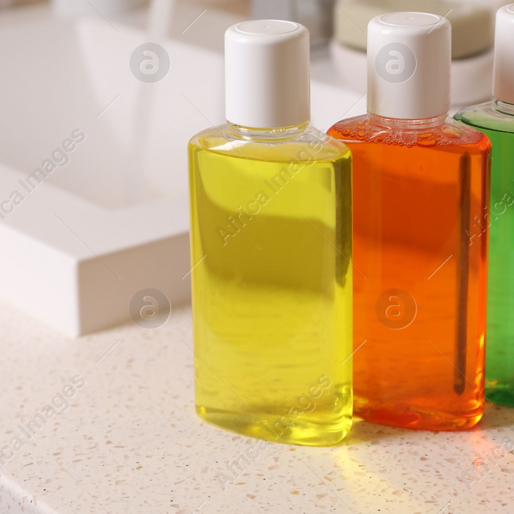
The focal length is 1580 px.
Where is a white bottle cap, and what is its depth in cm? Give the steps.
Position in the image: (268, 74)
Endpoints: (268, 20), (268, 129)
Size in the image = 129 - 20 = 109 px
Actual size ≈ 3.7 cm
Distance = focal length · actual size / size in the image = 1580 · 3.7 / 109 = 53.6 cm
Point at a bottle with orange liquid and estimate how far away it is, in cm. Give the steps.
Position in the image: (417, 234)
Endpoints: (408, 13), (423, 428)
Size in the image = √((423 - 408)² + (428 - 13)²) = 415 px
Actual size ≈ 14.4 cm
Distance = focal length · actual size / size in the image = 1580 · 14.4 / 415 = 54.8 cm
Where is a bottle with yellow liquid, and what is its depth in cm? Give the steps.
Position in the image: (271, 250)
Endpoints: (261, 20), (279, 441)
Size in the image = √((279 - 261)² + (441 - 20)²) = 421 px
Actual size ≈ 14.7 cm
Distance = focal length · actual size / size in the image = 1580 · 14.7 / 421 = 55.2 cm
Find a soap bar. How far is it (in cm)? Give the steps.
Position in the image: (405, 0)
Endpoints: (336, 12), (489, 26)
Size in the image = √((489 - 336)² + (26 - 12)²) = 154 px
Actual size ≈ 8.6 cm
Distance = focal length · actual size / size in the image = 1580 · 8.6 / 154 = 88.2 cm
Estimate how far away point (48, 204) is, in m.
0.701
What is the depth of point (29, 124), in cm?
100.8
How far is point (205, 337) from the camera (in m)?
0.567
